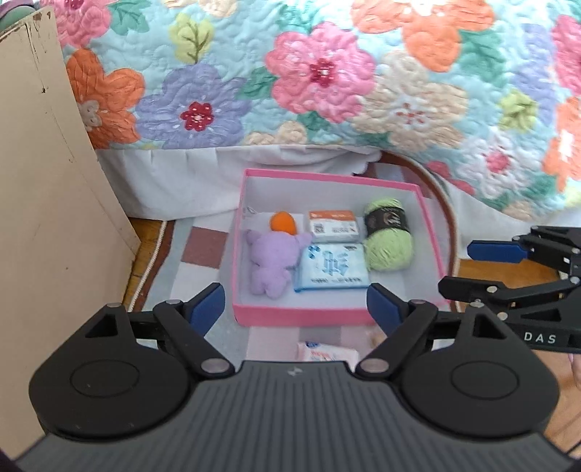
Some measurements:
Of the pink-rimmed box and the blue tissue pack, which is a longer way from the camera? the blue tissue pack
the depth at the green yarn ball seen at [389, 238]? roughly 0.397 meters
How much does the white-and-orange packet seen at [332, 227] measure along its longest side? roughly 0.087 meters
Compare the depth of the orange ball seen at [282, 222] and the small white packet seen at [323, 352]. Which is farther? the orange ball
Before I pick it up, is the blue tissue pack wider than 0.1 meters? no
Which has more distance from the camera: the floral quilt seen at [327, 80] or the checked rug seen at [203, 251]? the checked rug
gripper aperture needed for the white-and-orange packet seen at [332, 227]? roughly 0.055 meters
